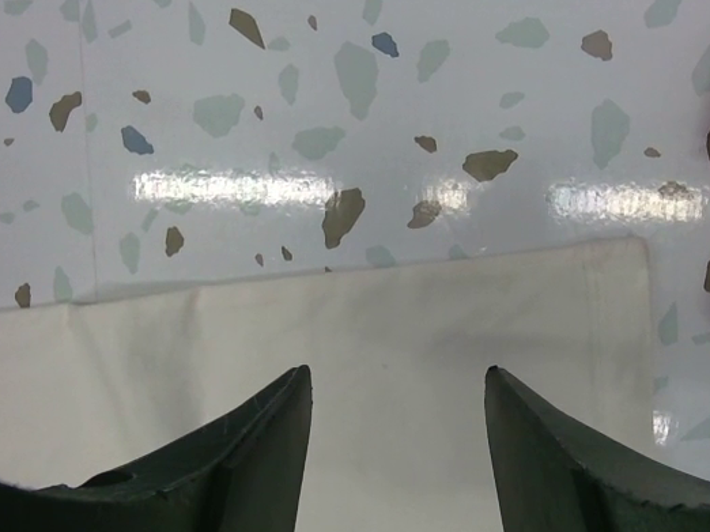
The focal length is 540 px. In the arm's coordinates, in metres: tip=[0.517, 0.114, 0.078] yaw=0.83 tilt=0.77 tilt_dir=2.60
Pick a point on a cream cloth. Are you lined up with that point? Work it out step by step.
Cream cloth: at (68, 389)
Going straight down, the gripper lands at: (427, 342)
Gap right in the image ~ -0.167 m
Gap up in the image ~ -0.028 m
Image right, in the arm's axes = (cos(yaw), sin(yaw)) = (cos(0.83), sin(0.83)) = (0.675, 0.738)
Image up, in the arm's axes = (-sin(yaw), cos(yaw)) = (-0.738, 0.675)
Move = gap right * image right + gap up * image up = -0.167 * (0.675, 0.738) + (-0.028) * (-0.738, 0.675) = (-0.092, -0.142) m
Target = tip + move = (0.517, 0.114) + (-0.092, -0.142) = (0.425, -0.028) m
Length of the move = sqrt((-0.092)**2 + (-0.142)**2) = 0.169 m
Lined up (within 0.02 m)? 0.169 >= 0.02, so no
